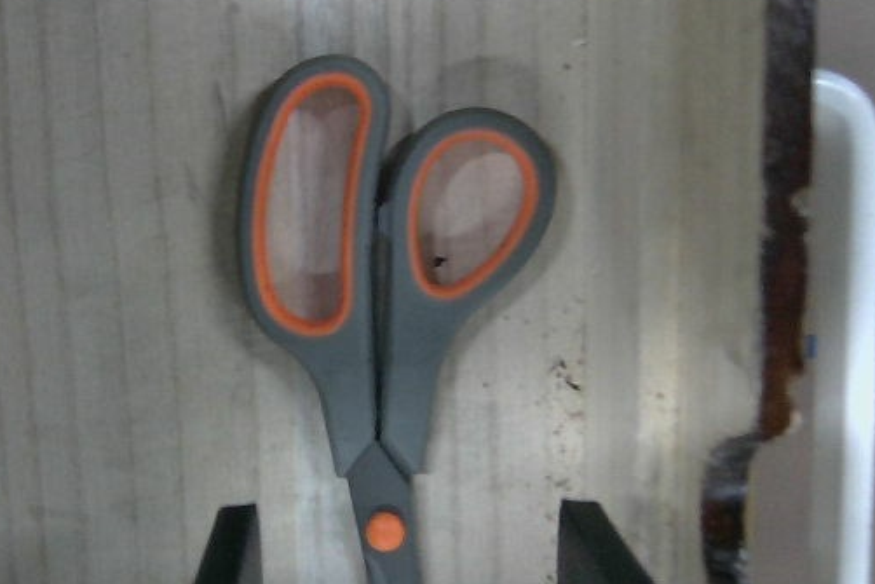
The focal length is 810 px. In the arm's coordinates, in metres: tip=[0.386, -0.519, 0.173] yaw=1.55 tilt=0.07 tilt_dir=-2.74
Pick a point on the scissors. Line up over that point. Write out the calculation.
Scissors: pixel (380, 314)
Going straight down, the gripper lands at: (398, 466)
Error right in the picture ≈ -0.003 m
Error up in the picture ≈ 0.039 m
Picture right, in the arm's axes = (cos(yaw), sin(yaw)) = (cos(1.55), sin(1.55)) = (0.021, 1.000)
Picture up, in the arm's axes = (-sin(yaw), cos(yaw)) = (-1.000, 0.021)
Move = error right * picture right + error up * picture up = -0.003 * (0.021, 1.000) + 0.039 * (-1.000, 0.021) = (-0.039, -0.002) m
Goal = tip + move = (0.386, -0.519) + (-0.039, -0.002) = (0.347, -0.521) m
Distance to move = sqrt((-0.039)^2 + (-0.002)^2) = 0.039 m
Lined up before moving (within 0.02 m)? 0.039 >= 0.02, so no
